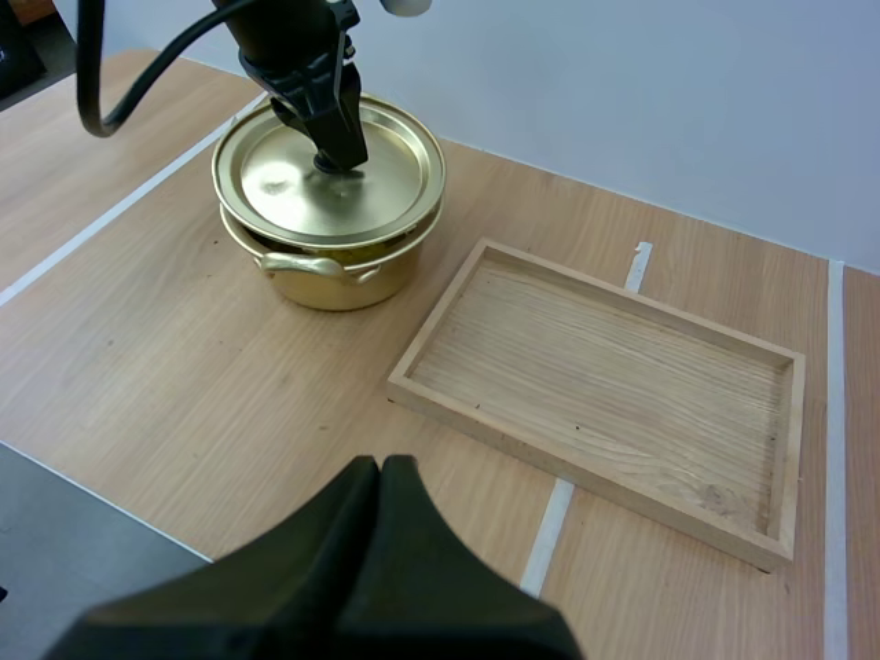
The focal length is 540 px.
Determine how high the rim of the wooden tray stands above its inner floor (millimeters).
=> 17 mm
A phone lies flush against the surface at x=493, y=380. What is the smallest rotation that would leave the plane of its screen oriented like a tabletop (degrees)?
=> 0 degrees
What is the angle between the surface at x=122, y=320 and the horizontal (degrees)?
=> 0 degrees
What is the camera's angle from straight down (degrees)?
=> 38 degrees
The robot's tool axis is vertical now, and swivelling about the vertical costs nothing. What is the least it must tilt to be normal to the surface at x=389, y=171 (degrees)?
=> 10 degrees
